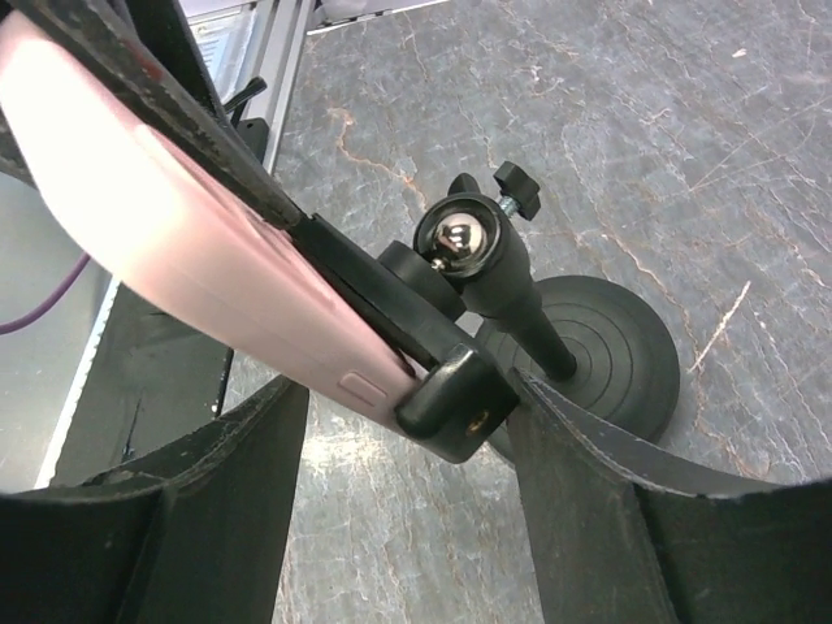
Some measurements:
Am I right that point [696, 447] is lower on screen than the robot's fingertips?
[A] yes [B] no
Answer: [A] yes
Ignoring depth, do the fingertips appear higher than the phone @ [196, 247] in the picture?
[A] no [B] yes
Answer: [A] no
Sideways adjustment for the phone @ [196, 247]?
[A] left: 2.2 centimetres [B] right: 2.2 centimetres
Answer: [A] left: 2.2 centimetres
